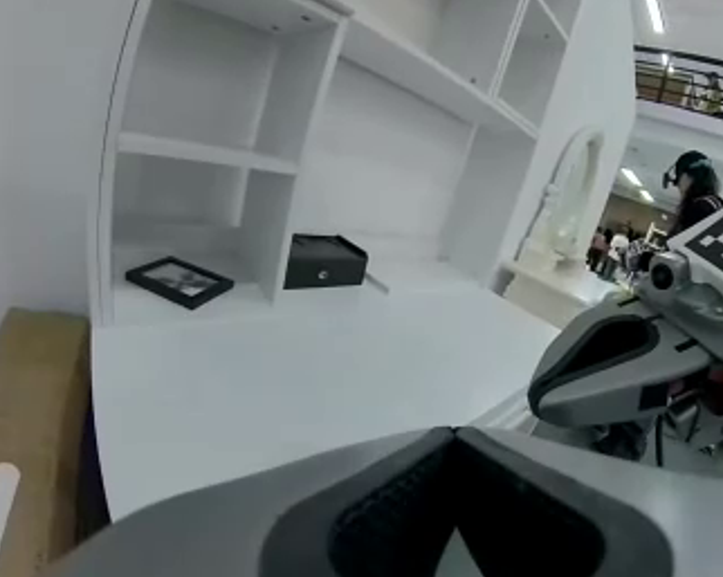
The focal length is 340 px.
the spot at pixel x=263, y=380 depth value: 17.7 inches.
camera proximity the spot at pixel x=171, y=306 vs the spot at pixel x=176, y=200: The spot at pixel x=171, y=306.
the spot at pixel x=313, y=288 z distance from camera: 29.4 inches.
the spot at pixel x=501, y=335 depth estimate: 28.9 inches.
